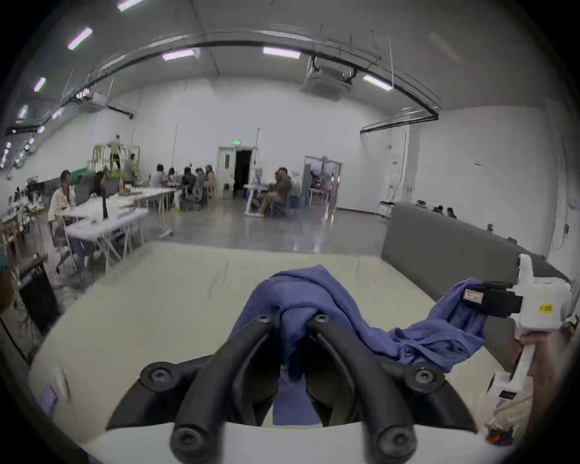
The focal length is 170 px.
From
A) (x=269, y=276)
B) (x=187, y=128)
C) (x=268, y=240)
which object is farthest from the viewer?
(x=187, y=128)

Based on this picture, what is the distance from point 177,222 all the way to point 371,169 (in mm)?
7733

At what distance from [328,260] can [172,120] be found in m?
7.824

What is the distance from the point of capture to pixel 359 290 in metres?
0.888

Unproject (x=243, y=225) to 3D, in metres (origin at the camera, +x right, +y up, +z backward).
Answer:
(-0.975, 0.146, -3.455)

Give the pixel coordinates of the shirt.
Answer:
(314, 291)

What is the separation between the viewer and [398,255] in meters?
1.160

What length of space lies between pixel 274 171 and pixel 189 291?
636.8cm

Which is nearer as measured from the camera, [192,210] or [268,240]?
[268,240]

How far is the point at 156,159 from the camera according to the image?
17.252 ft

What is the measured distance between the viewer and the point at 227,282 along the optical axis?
0.816m

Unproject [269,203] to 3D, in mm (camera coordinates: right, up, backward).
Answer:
(-535, 743, -4367)

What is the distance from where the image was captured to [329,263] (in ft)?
3.878

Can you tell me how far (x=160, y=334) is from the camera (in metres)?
0.427

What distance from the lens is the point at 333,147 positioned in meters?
6.517

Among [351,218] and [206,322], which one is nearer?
[206,322]

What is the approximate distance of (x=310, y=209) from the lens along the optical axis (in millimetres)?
6458

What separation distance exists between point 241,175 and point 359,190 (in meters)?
5.190
